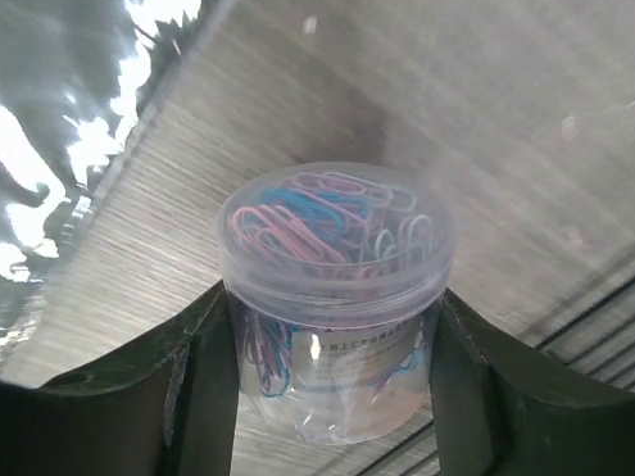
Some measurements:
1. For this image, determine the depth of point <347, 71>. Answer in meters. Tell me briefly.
I'd estimate 0.149 meters.
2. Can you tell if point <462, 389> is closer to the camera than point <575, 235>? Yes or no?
Yes
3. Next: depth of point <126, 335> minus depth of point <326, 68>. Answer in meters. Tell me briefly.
Point <126, 335> sits 0.046 meters further back.
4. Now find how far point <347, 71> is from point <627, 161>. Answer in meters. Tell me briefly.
Looks like 0.112 meters.
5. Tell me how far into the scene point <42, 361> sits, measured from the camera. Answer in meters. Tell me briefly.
Its depth is about 0.195 meters.
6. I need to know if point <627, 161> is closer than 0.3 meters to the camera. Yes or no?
Yes
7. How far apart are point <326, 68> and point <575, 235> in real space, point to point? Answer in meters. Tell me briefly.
It's about 0.121 meters.
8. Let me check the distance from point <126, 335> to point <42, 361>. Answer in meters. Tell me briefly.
0.033 meters or so.
